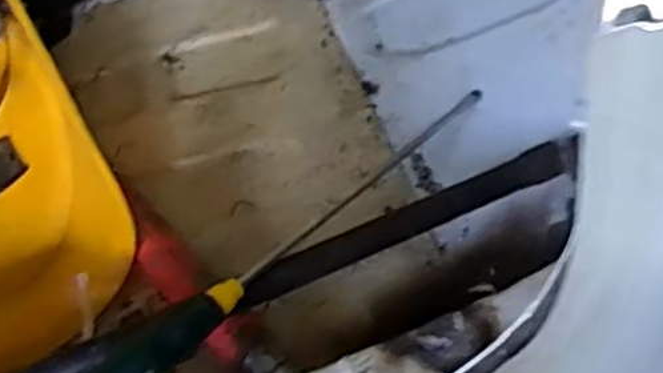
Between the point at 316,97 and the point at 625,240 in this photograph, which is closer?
the point at 625,240

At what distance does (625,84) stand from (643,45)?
14 mm

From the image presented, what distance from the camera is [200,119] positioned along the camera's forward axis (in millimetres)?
772

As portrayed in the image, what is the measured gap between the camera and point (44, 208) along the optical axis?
733 millimetres

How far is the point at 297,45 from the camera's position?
79.2 cm

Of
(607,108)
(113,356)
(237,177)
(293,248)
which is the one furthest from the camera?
(237,177)

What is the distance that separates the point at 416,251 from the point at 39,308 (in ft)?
1.082

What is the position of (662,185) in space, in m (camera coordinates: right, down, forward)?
(0.119, 0.000, 0.290)

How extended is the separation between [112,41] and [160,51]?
0.054m

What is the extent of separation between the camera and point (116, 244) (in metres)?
0.664

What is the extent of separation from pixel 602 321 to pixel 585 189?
4.50 inches

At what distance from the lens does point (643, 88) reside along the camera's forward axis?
24.7 cm

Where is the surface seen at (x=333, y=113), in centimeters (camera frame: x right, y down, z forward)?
(0.2, -6.6, 74.6)

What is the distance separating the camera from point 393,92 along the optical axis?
0.755 m

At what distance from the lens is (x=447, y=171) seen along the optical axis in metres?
0.718

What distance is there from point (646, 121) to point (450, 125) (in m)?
0.450

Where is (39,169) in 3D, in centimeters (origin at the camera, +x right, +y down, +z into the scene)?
(-26.1, -1.5, 73.7)

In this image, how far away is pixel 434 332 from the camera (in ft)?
1.731

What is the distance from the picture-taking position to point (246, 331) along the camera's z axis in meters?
0.619

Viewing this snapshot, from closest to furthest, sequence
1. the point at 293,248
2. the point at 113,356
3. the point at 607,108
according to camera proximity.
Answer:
1. the point at 607,108
2. the point at 113,356
3. the point at 293,248

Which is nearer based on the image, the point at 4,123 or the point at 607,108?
the point at 607,108

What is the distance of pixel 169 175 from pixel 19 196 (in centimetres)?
13.2
